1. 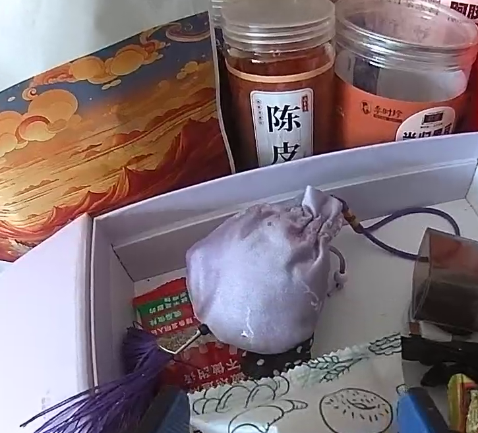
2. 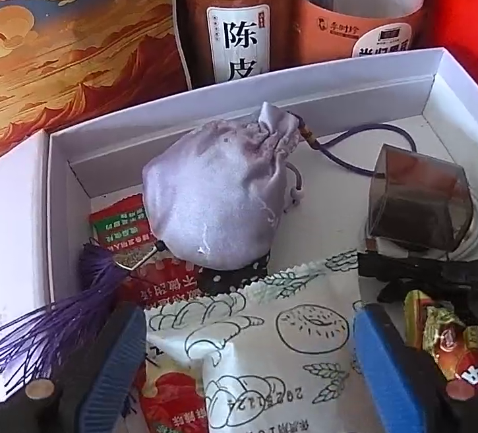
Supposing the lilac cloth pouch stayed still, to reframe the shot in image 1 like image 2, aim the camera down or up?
Down.
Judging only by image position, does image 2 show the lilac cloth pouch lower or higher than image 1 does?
Higher.
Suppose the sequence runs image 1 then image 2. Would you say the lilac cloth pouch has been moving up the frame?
Yes.
